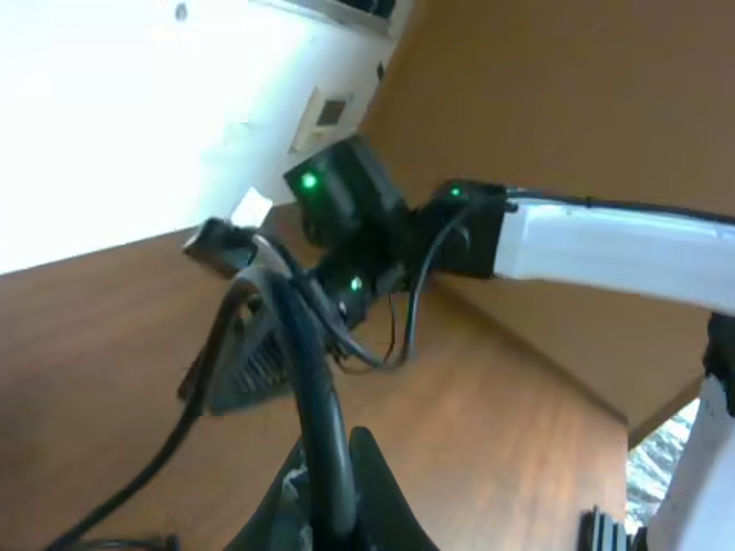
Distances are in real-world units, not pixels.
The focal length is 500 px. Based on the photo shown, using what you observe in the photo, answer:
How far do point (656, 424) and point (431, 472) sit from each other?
22.82 inches

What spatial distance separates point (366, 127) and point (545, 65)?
379 millimetres

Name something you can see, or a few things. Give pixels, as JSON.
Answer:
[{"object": "cables", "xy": [300, 337]}]

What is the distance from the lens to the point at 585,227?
0.349 metres

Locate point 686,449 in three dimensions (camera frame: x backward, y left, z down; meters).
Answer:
(-0.420, -0.265, 0.145)

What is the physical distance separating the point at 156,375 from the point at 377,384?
30.8cm

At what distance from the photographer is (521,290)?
1.034 meters

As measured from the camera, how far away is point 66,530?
1.291 ft

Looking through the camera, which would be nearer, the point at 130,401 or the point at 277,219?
the point at 130,401

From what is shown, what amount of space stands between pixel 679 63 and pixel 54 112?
885 millimetres

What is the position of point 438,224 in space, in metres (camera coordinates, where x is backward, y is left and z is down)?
(-0.359, -0.051, -0.037)

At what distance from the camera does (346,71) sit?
90.6 centimetres

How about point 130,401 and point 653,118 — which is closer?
point 130,401

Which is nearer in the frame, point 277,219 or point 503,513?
point 503,513

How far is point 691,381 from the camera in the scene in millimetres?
924

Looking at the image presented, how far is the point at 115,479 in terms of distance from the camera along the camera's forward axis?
1.453 ft

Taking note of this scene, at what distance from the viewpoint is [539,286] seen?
1014mm

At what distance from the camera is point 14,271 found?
57.2 cm
